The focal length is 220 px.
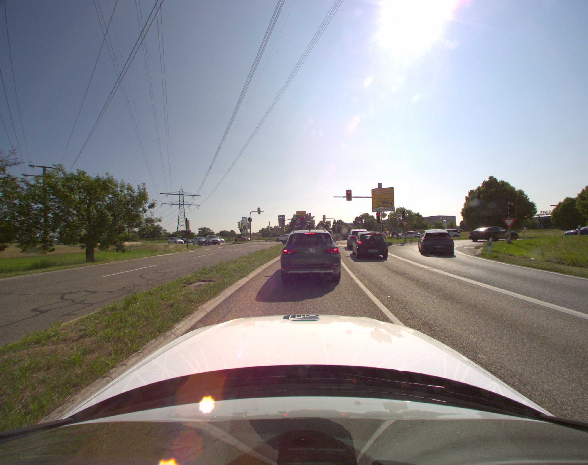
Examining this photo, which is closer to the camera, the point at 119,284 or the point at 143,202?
the point at 119,284

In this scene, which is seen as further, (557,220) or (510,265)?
(557,220)

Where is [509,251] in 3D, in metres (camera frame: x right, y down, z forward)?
(12.49, 1.20, 13.03)

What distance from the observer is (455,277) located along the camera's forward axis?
274 inches

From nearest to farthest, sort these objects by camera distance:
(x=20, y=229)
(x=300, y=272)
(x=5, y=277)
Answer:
1. (x=300, y=272)
2. (x=5, y=277)
3. (x=20, y=229)

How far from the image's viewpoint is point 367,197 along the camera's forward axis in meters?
26.7

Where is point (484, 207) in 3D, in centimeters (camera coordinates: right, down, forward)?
(3171, -396, 3739)

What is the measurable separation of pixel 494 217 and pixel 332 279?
45077 mm

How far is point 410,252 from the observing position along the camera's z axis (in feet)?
48.0

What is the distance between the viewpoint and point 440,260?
420 inches

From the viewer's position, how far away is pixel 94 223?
1510 cm

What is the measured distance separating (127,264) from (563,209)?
108 meters

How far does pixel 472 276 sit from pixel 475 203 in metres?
42.1

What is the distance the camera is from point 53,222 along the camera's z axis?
42.4ft

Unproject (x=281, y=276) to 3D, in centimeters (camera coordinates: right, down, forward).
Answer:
(-49, 134, 665)

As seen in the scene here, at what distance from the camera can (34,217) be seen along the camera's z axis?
12587 millimetres

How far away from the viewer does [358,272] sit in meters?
7.99

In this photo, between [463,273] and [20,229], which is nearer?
[463,273]

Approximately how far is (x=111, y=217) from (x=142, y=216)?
2.45 metres

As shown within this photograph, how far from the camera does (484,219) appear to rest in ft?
124

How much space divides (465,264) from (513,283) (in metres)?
3.78

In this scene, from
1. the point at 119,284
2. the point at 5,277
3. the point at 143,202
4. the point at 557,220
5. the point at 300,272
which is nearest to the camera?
the point at 300,272

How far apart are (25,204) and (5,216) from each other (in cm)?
117
